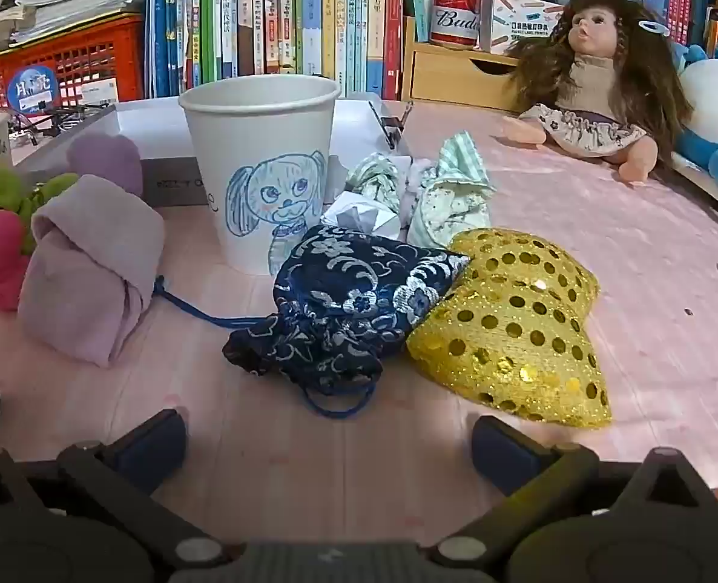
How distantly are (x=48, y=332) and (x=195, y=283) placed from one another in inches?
3.07

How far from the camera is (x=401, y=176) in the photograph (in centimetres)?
24.5

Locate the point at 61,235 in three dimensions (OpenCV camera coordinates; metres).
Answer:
(-0.127, -0.026, 0.163)

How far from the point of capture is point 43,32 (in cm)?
43.2

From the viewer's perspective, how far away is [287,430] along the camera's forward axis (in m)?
0.149

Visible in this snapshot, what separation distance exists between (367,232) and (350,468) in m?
0.111

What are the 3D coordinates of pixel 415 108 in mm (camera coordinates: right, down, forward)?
(74, -234, 544)

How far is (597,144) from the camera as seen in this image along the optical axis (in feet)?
1.415

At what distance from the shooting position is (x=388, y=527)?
0.400 feet

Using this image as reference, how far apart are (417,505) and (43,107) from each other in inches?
28.06

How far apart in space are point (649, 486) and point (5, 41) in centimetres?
80.2

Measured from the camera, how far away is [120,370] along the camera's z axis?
6.41 inches

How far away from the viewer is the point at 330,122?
0.641 ft

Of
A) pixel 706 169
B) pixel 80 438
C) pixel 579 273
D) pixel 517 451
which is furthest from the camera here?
pixel 706 169

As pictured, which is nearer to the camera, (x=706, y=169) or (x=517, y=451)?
(x=517, y=451)

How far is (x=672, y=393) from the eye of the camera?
0.172 m

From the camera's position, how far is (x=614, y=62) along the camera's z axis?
1.336 ft

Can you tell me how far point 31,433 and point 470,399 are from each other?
16.9 cm

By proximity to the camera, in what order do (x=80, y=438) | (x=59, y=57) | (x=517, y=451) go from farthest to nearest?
1. (x=59, y=57)
2. (x=80, y=438)
3. (x=517, y=451)

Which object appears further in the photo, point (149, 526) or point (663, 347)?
point (663, 347)

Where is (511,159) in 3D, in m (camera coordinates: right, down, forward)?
(0.147, -0.128, 0.406)

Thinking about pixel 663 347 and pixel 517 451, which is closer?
pixel 517 451

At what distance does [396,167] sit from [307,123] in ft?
0.260
